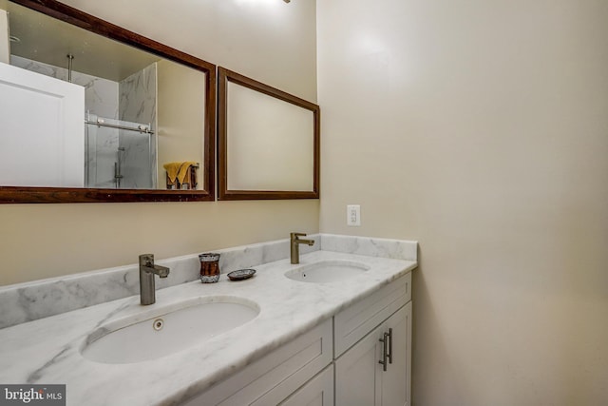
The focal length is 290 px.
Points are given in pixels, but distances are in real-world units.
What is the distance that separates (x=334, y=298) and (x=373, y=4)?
1513 millimetres

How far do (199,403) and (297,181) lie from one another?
120cm

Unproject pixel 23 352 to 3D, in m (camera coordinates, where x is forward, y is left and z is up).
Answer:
(0.60, 0.58, -0.31)

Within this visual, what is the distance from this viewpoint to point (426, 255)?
139cm

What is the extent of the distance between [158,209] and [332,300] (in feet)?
2.20

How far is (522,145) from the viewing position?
3.82ft

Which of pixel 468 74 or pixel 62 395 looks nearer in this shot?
pixel 62 395

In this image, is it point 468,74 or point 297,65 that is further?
point 297,65

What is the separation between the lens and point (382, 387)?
3.68ft

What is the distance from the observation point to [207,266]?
1069 millimetres

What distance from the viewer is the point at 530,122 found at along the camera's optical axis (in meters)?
1.15

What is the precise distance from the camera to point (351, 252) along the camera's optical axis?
1.61m

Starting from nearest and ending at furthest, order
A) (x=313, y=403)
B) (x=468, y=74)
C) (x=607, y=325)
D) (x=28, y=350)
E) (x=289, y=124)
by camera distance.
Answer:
1. (x=28, y=350)
2. (x=313, y=403)
3. (x=607, y=325)
4. (x=468, y=74)
5. (x=289, y=124)

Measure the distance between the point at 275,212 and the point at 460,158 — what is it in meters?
0.89

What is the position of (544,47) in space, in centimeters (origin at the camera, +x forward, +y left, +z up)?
(112, -93, 60)

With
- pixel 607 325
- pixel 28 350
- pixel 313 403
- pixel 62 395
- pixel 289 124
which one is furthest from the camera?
pixel 289 124

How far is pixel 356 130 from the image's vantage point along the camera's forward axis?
160 cm

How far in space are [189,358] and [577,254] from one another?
1332 mm

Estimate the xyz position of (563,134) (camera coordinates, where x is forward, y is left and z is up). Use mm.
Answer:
(1091, -971, 256)

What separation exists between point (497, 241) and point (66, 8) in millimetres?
1678

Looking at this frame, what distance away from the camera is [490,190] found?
4.02 feet

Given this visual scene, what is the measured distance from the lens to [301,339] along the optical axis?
74 cm

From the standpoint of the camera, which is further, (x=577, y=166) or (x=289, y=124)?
(x=289, y=124)
